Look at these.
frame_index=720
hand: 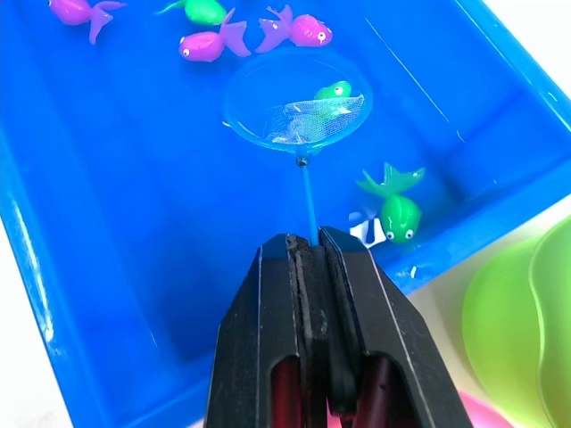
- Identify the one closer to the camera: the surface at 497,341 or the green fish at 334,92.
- the surface at 497,341
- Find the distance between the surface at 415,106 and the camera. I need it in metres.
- approximately 0.193m
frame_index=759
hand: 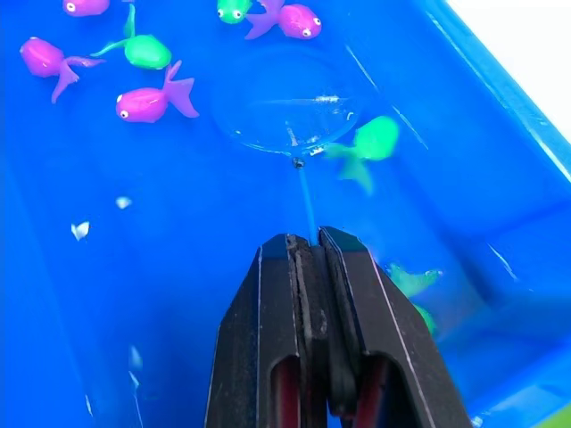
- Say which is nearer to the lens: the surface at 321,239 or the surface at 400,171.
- the surface at 321,239
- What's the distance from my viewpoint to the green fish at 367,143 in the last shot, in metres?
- approximately 0.165m
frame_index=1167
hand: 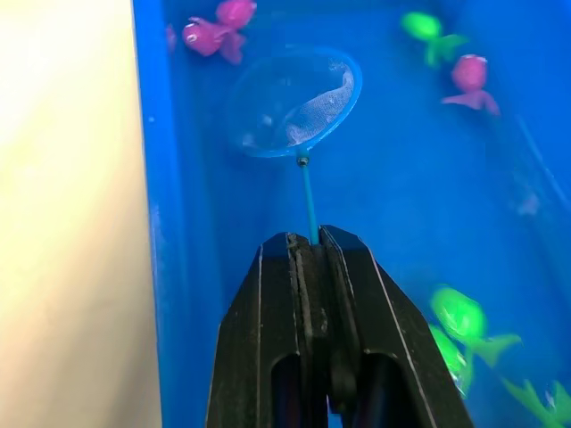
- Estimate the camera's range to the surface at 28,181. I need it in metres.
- approximately 0.179m
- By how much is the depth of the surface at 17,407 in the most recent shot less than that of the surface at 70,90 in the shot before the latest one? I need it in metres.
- 0.042m
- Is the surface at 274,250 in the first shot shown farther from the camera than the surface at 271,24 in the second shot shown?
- no
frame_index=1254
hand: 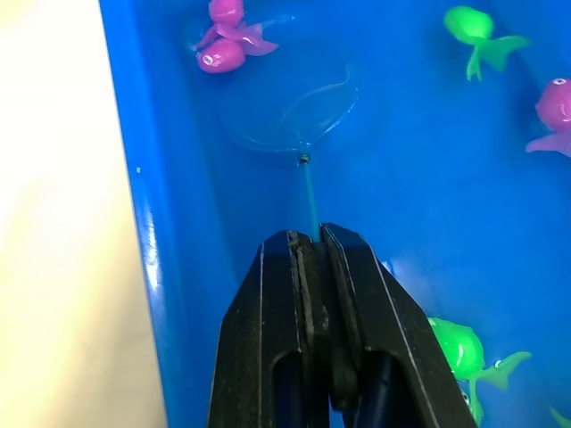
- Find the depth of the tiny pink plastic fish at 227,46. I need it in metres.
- approximately 0.157m
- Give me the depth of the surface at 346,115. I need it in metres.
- approximately 0.157m
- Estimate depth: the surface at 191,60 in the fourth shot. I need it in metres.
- approximately 0.165m
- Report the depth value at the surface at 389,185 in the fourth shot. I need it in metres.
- approximately 0.150m
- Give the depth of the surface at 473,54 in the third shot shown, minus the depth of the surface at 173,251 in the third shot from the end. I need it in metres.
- 0.035m
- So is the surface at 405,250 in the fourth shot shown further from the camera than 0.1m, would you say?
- yes
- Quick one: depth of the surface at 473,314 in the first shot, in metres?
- approximately 0.170m
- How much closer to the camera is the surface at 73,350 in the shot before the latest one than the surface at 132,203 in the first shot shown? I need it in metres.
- 0.031m
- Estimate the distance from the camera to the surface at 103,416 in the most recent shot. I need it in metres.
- approximately 0.152m
